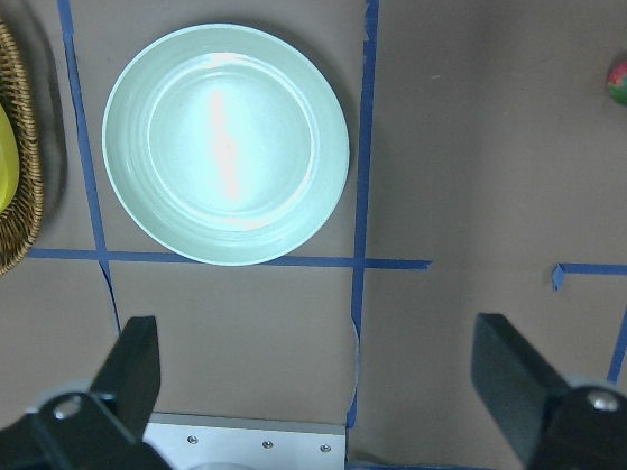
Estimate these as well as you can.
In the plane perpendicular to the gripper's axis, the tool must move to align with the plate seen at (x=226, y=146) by 5.9 centimeters left and 2.5 centimeters up.
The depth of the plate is 42.9 centimeters.
